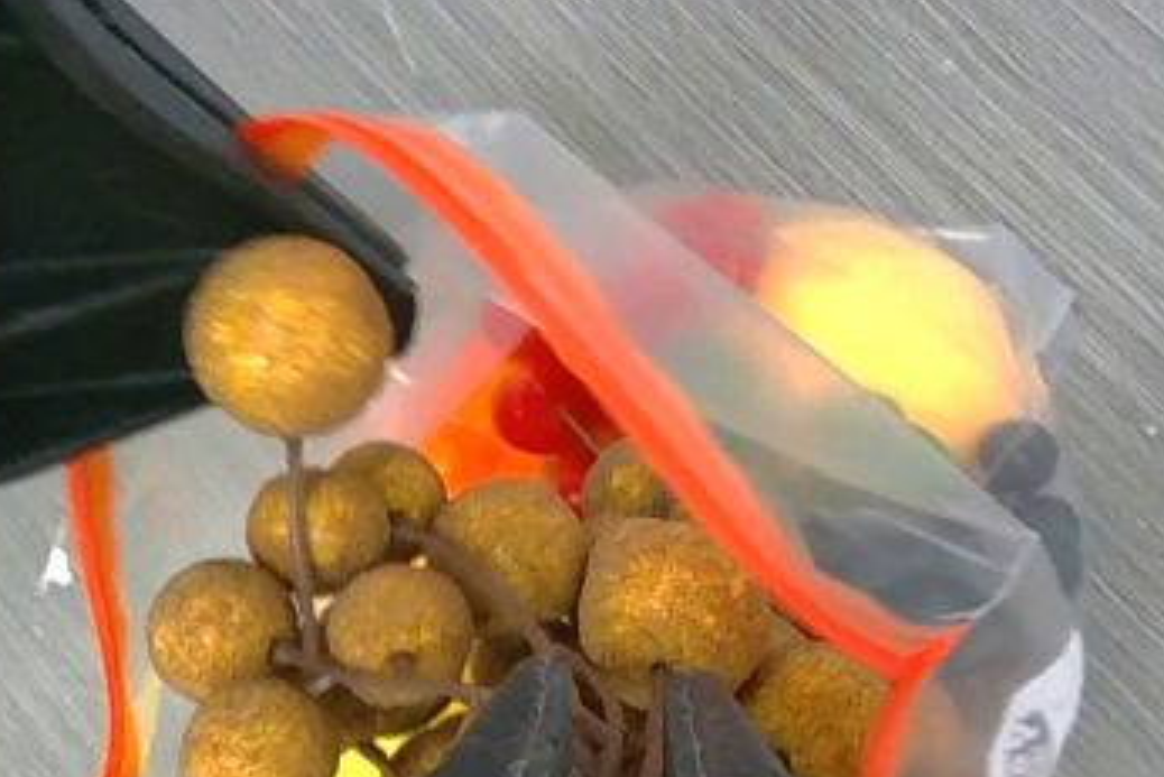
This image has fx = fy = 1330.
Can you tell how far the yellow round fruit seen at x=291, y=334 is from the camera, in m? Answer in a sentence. Relative to the camera, the yellow round fruit seen at x=291, y=334 sits at a depth of 0.171 m.
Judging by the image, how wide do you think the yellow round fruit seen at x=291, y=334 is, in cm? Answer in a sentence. The true width of the yellow round fruit seen at x=291, y=334 is 2.7 cm.
